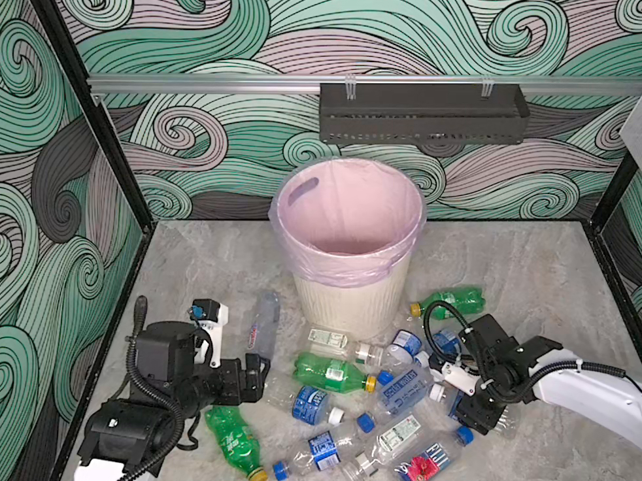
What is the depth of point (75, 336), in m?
0.973
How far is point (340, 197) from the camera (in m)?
0.989
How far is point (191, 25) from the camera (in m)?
0.872
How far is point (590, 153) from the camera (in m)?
1.128
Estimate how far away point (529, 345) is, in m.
0.665
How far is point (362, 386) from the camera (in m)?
0.908
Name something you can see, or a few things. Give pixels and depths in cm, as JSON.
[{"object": "white ribbed waste bin", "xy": [343, 313], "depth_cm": 91.8}]
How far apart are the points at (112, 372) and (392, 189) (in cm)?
68.0
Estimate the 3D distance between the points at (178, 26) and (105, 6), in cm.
13.8
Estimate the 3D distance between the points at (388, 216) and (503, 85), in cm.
34.5
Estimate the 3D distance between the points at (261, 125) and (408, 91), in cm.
33.8
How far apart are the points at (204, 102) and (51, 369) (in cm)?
61.2
